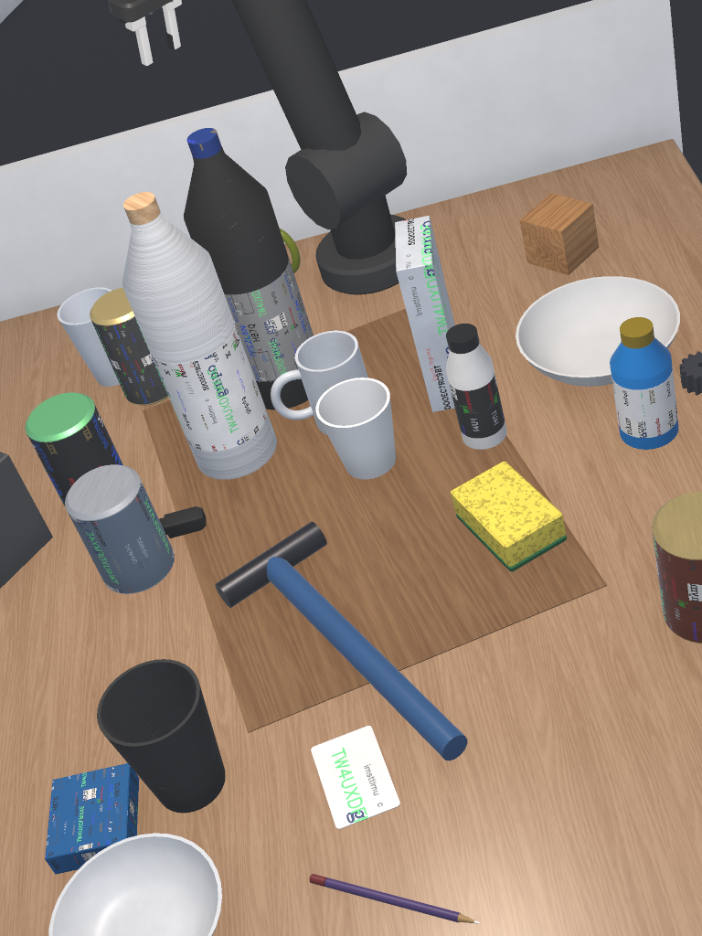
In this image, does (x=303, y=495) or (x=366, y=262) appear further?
(x=366, y=262)

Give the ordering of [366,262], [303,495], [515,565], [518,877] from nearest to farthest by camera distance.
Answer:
[518,877] → [515,565] → [303,495] → [366,262]

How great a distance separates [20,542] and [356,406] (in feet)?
1.201

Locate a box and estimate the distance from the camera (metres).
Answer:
[425,304], 1.336 metres

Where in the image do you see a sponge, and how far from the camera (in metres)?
(508, 515), 1.241 metres

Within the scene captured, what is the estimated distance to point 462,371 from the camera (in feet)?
4.288

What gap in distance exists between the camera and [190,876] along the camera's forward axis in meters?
1.068

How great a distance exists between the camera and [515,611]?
3.947ft

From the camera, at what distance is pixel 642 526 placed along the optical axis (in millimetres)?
1242

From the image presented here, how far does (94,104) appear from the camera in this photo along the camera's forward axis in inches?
160.46

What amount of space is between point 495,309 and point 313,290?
239 millimetres

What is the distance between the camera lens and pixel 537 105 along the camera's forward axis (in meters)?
1.657

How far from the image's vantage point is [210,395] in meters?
1.351

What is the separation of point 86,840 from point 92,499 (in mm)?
323

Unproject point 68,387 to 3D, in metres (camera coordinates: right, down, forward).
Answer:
(-0.333, -0.095, 1.620)

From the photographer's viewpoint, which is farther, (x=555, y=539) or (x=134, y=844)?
(x=555, y=539)

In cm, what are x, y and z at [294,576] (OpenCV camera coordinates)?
(-5.2, 9.9, 126.3)

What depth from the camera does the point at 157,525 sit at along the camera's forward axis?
1.316m

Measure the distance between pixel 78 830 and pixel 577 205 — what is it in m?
0.868
